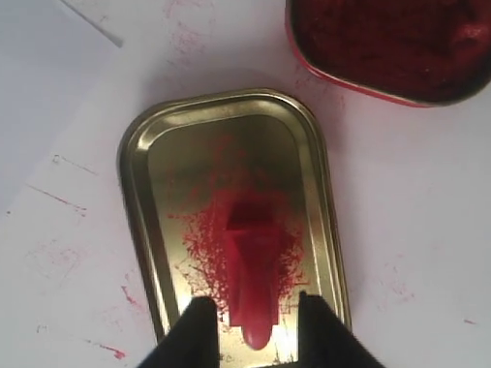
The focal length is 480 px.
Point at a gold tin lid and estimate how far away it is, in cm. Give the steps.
Pixel: (136, 186)
Endpoints: (138, 262), (337, 231)
Size in the image = √((337 - 138)² + (262 - 231)²) = 201 px
Physical size ≈ 8.7 cm
Distance from the camera = focal length · physical size / size in the image = 480 · 8.7 / 201 = 20.8 cm
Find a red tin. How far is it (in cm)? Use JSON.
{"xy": [397, 40], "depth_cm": 18.3}
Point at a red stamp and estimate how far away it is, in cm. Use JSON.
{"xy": [254, 272], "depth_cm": 17.9}
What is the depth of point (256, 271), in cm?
18.0
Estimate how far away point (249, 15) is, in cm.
19.1
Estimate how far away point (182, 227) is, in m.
0.205
